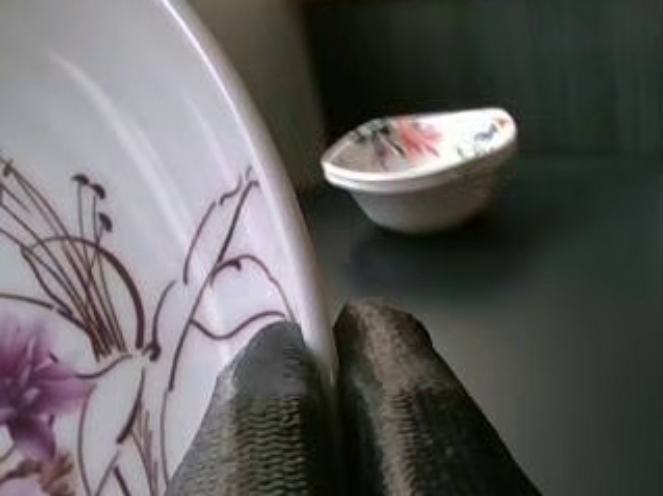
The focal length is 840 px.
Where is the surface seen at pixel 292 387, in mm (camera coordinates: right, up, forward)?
(-4, -12, 74)

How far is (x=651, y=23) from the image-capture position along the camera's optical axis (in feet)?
2.22

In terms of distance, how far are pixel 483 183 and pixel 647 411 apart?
0.867ft

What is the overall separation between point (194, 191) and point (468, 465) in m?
0.06

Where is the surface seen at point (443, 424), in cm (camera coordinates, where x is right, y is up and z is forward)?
(0.9, -1.4, 6.9)

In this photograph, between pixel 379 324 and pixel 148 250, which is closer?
pixel 379 324

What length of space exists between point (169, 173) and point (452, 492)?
0.213 ft

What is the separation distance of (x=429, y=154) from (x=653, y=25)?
19.2 centimetres

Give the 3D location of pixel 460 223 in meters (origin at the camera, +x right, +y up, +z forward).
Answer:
(0.095, 0.018, 0.643)

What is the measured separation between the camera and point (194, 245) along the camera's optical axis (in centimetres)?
11.1

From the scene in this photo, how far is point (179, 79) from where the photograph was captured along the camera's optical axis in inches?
4.15

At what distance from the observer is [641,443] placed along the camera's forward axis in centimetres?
36.1

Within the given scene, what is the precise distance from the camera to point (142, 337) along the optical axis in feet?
0.39

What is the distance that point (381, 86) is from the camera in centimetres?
87.5

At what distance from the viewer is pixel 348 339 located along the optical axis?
0.09 meters

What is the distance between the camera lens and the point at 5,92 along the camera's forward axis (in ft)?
0.42

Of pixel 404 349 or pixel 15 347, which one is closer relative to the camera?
pixel 404 349

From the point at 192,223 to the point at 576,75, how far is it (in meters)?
0.68

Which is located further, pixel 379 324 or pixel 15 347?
pixel 15 347

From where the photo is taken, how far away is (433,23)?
811 mm

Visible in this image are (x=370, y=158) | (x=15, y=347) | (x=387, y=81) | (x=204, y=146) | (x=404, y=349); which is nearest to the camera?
(x=404, y=349)

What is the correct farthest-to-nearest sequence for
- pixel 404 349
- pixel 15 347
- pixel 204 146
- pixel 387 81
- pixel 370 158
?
pixel 387 81 > pixel 370 158 > pixel 15 347 > pixel 204 146 > pixel 404 349
